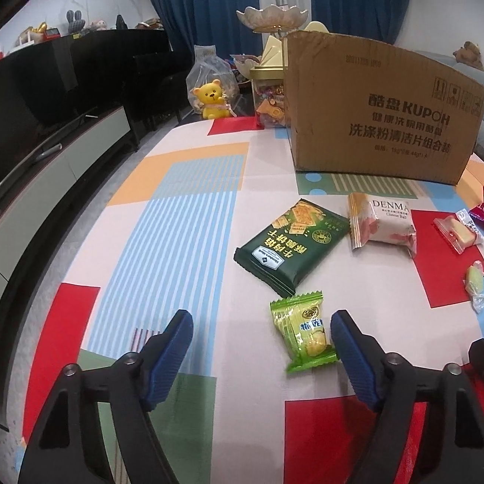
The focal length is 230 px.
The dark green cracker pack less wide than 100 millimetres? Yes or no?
yes
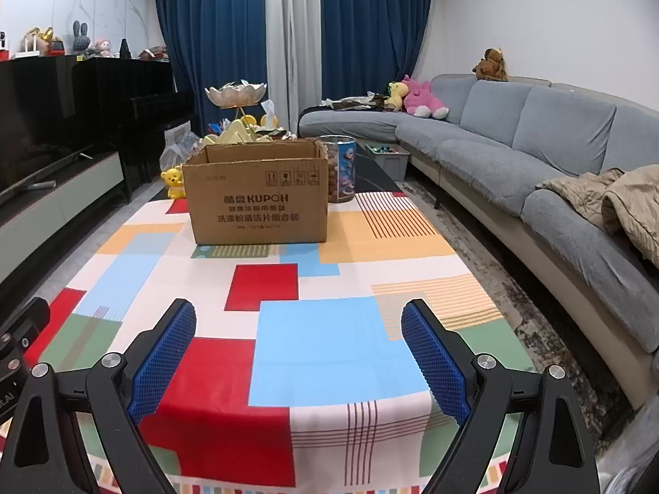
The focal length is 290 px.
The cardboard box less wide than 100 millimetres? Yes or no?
no
